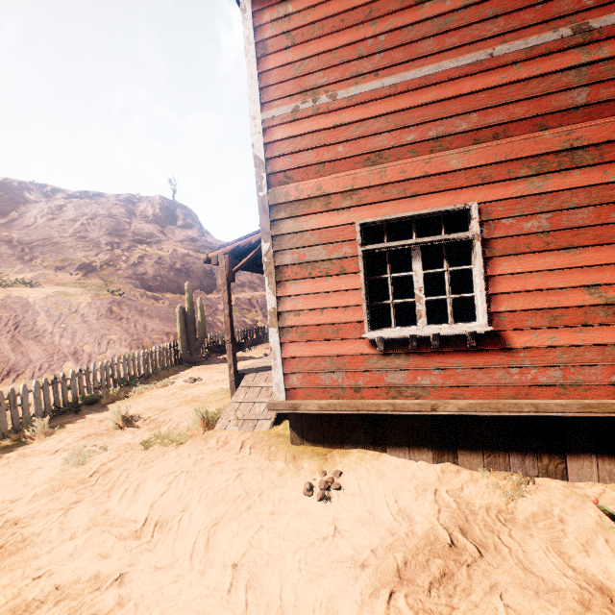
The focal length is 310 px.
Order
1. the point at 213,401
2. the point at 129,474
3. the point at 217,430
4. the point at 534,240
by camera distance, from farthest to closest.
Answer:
the point at 213,401 > the point at 217,430 > the point at 129,474 > the point at 534,240

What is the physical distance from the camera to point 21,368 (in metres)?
11.3

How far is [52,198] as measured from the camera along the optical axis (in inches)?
1489

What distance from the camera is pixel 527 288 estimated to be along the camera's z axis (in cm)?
348

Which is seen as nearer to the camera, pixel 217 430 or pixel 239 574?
pixel 239 574

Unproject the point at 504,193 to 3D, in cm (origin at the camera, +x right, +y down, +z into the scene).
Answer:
(226, -130, 352)

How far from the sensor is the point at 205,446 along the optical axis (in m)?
4.69

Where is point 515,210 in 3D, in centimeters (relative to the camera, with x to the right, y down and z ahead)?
(236, -110, 349)

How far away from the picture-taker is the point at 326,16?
402 centimetres

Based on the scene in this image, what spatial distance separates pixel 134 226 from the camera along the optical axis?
37.9 meters

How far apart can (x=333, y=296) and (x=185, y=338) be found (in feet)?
32.4

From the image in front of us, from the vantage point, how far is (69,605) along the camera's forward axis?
8.16ft

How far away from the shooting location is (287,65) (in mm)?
4199

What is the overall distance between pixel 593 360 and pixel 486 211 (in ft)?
6.51

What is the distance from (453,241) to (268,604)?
395cm

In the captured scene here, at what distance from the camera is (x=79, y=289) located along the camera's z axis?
1772 centimetres

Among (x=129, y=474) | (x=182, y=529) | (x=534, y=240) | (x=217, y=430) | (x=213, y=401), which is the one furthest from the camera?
(x=213, y=401)

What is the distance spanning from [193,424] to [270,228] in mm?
3571

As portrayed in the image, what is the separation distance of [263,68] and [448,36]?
237 centimetres

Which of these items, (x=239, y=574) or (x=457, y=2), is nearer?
(x=239, y=574)

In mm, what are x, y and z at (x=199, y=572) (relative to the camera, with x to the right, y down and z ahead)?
(-955, 2339, 2717)

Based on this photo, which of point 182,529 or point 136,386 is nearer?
point 182,529

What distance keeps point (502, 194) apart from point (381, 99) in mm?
1895
